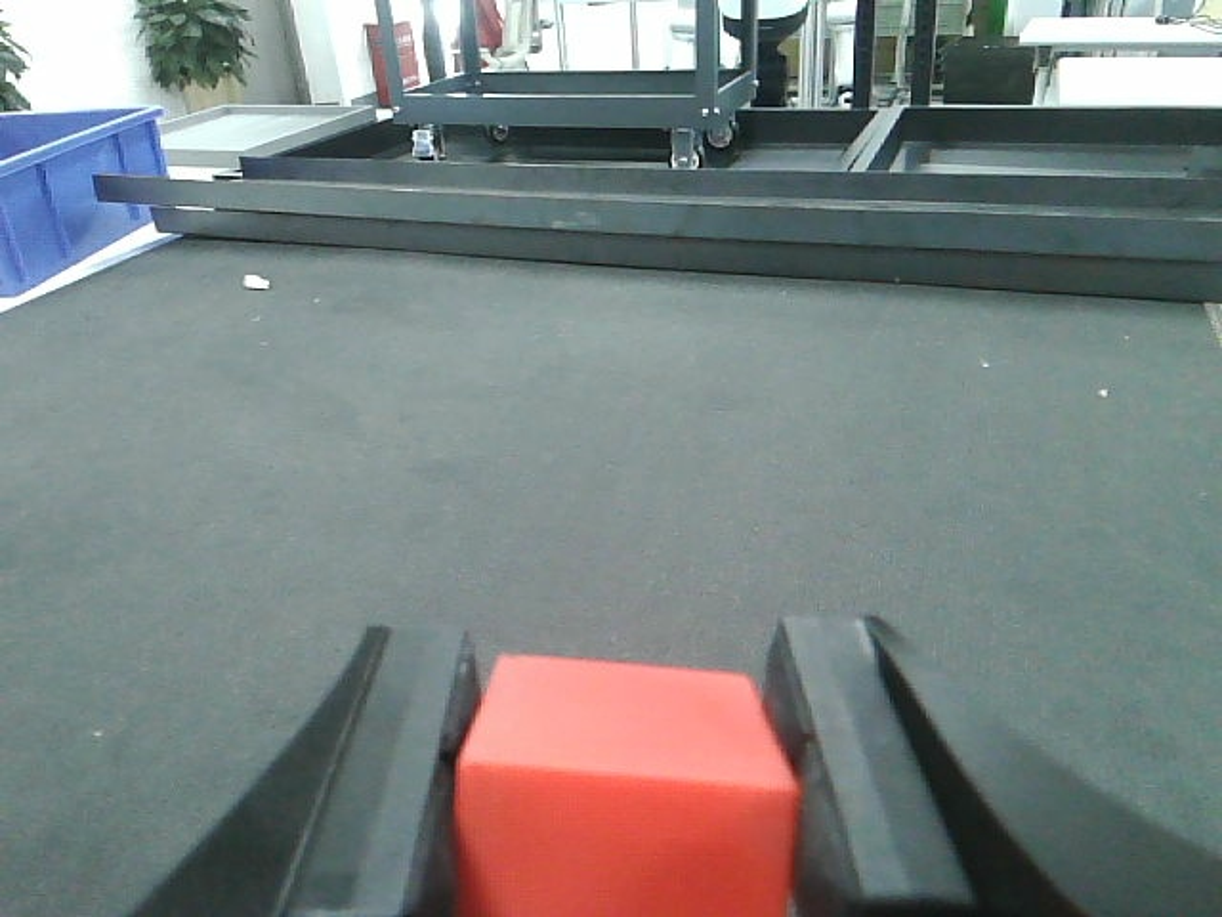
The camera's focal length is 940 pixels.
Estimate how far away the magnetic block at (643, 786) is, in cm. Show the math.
Actual size: about 3.3 cm
Edges: (455, 786), (799, 786)
Size in the image = 799 - 455 = 344 px
Distance = focal length * actual size / size in the image = 940 * 3.3 / 344 = 9.0 cm
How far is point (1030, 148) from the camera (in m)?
1.698
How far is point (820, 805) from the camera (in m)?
0.087
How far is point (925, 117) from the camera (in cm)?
172.3
